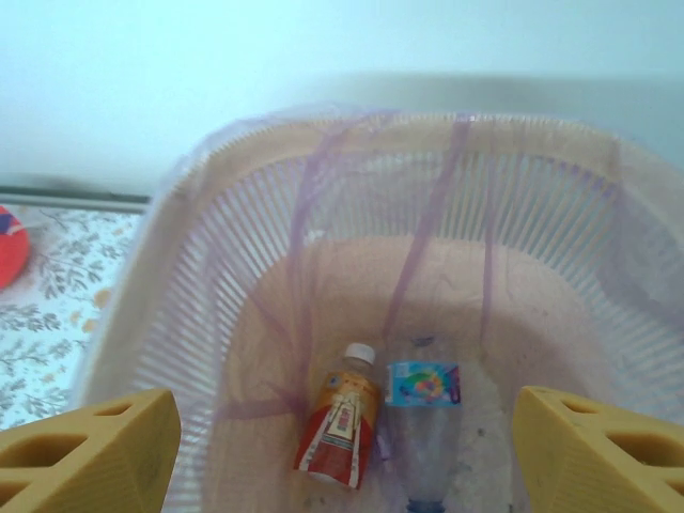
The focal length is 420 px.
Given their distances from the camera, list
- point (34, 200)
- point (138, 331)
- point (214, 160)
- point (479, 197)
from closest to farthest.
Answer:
point (138, 331) → point (214, 160) → point (479, 197) → point (34, 200)

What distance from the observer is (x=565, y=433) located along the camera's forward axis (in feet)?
0.24

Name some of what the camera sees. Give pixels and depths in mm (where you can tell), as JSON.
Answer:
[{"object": "bin", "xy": [215, 266], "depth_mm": 234}, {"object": "clear blue-labelled bottle", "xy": [422, 426]}, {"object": "tea-coloured bottle", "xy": [341, 422], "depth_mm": 362}]

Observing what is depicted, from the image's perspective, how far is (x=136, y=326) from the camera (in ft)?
0.58

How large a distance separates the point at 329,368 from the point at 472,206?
240mm

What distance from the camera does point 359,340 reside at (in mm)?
430

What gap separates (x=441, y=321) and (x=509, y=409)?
11.2cm

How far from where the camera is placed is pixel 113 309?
6.74 inches

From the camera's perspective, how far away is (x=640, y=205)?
18.2 centimetres

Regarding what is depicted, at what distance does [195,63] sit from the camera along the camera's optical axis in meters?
0.41

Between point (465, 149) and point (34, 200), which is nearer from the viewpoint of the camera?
point (465, 149)

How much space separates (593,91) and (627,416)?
37.8 centimetres

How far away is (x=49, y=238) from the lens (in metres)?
0.59

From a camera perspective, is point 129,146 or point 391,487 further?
point 129,146

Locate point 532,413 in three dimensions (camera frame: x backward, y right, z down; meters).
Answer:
(-0.085, 0.039, 0.032)

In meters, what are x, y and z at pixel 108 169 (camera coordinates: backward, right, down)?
(-0.594, -0.334, -0.122)

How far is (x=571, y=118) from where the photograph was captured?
0.40m

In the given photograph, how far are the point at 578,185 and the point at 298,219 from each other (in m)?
0.15
